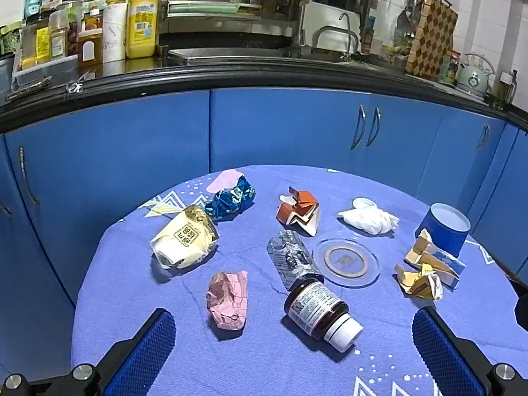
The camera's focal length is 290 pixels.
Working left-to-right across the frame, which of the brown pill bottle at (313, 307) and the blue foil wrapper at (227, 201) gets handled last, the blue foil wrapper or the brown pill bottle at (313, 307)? the brown pill bottle
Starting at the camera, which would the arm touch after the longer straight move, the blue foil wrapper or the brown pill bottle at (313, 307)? the blue foil wrapper
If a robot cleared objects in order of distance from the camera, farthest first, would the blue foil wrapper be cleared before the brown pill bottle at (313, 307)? yes
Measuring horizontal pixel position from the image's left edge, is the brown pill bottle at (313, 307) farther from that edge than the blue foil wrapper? yes
